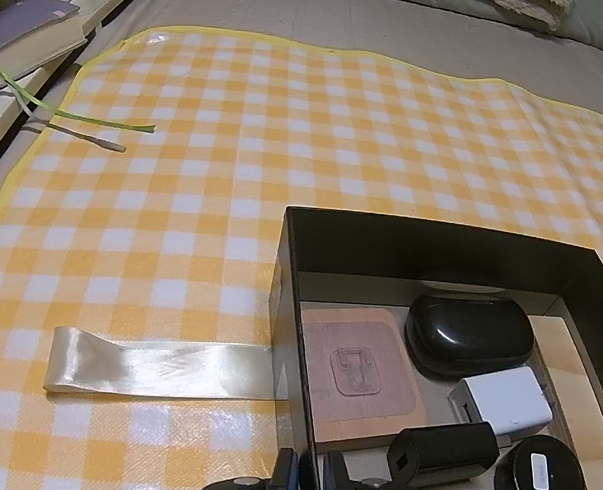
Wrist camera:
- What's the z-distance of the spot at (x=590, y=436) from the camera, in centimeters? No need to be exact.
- 21 cm.
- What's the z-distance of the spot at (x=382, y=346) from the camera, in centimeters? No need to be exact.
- 23 cm.
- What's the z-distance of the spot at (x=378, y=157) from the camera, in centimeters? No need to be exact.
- 39 cm.
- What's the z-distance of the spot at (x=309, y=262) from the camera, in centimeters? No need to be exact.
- 25 cm.
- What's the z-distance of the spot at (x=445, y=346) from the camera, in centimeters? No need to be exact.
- 23 cm.
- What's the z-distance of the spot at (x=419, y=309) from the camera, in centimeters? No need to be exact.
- 25 cm.
